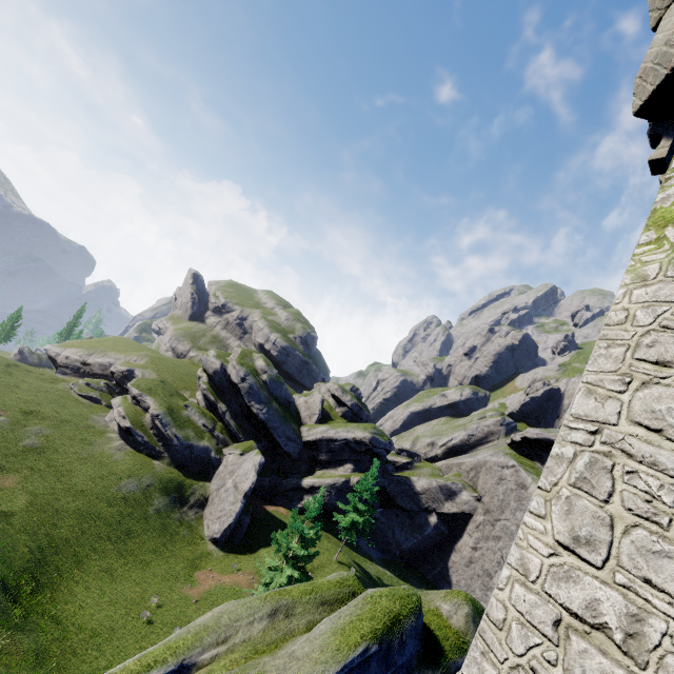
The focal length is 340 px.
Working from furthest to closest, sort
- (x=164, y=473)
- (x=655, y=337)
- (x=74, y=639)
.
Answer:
(x=164, y=473)
(x=74, y=639)
(x=655, y=337)

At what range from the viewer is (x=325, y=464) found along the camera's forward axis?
142ft

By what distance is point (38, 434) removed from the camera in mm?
31922

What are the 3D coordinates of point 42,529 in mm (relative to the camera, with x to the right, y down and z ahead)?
(-21263, 13884, 24344)

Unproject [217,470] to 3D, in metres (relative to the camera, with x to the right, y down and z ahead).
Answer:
(-14.12, 15.74, 39.81)

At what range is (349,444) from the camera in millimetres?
42438

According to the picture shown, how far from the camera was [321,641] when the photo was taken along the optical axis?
6.14 m

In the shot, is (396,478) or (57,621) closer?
(57,621)

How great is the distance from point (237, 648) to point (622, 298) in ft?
29.1

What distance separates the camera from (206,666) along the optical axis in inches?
250

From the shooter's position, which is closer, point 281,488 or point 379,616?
point 379,616

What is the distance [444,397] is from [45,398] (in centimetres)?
6948

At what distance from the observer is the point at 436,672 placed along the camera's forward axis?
21.3 ft

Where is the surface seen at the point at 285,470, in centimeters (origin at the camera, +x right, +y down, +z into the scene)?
(-688, 1794, 4538)

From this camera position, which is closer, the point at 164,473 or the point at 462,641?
the point at 462,641

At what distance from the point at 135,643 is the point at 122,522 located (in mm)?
10842

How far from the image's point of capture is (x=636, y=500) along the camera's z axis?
10.3ft

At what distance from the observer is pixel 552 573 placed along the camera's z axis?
3.31 meters

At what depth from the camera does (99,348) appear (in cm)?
5344

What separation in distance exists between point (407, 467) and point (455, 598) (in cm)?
4306

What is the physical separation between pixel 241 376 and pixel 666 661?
43.8 metres

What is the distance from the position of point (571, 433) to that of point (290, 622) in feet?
22.4

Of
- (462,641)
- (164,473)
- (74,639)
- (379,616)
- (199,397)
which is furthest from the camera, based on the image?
(199,397)
